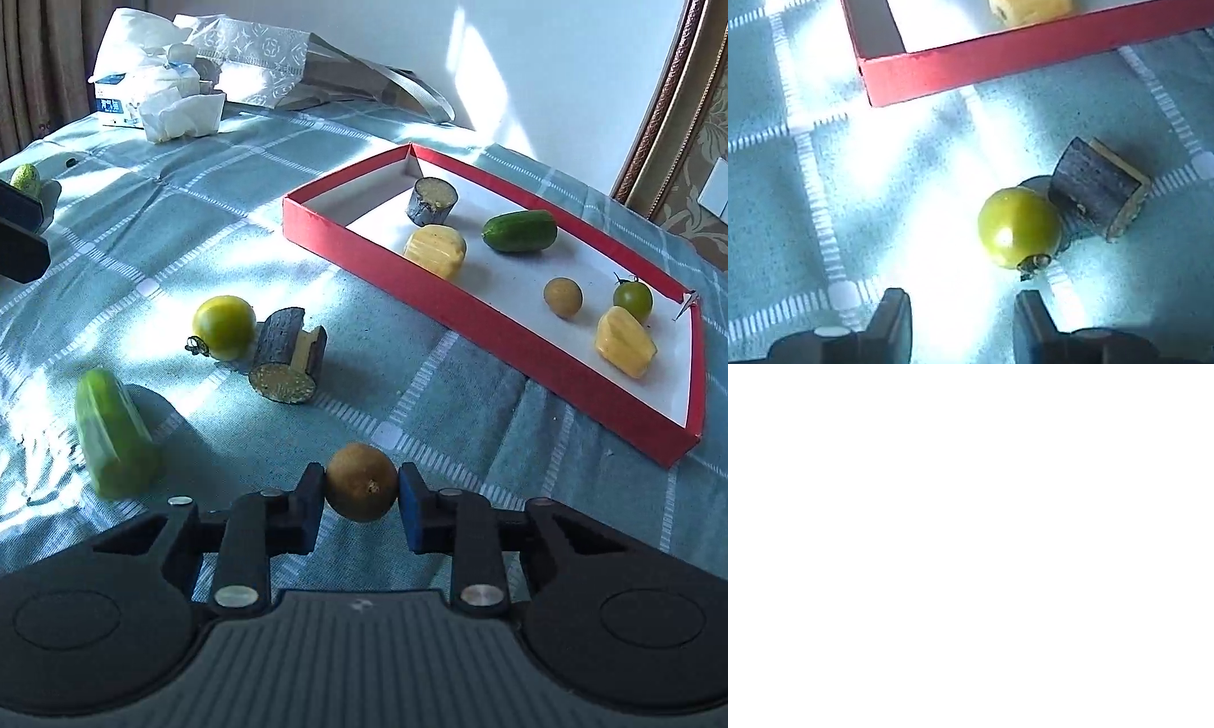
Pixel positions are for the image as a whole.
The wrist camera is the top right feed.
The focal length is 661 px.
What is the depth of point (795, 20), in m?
0.39
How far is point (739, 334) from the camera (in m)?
0.27
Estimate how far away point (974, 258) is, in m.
0.28
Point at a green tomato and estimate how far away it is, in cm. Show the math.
Position in the image: (1019, 228)
Opposite edges: (977, 229), (1064, 229)
Size in the image = 1064 - 977 = 87 px
Actual size ≈ 3.6 cm
Depth = focal length × actual size / size in the image = 661 × 3.6 / 87 = 27.4 cm
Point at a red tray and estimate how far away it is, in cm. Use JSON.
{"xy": [1101, 42], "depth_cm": 34.5}
